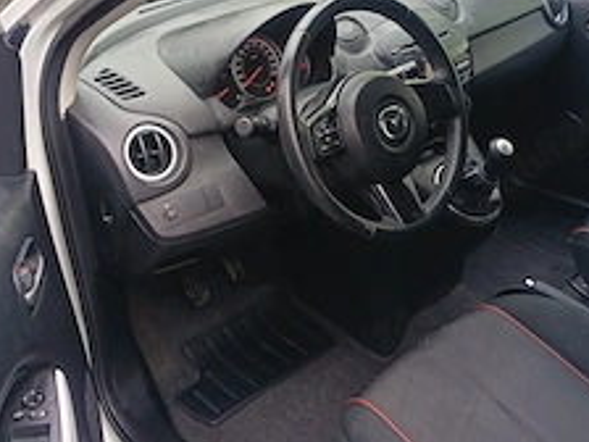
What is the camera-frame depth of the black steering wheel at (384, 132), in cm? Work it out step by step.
Edges: (368, 0), (368, 241)
Physical span across the view: about 38.4 cm
Span in pixels = 241 - 0 = 241 px
Focal length: about 730 px
Distance from the camera = focal length * physical span / span in pixels = 730 * 38.4 / 241 = 116.3 cm
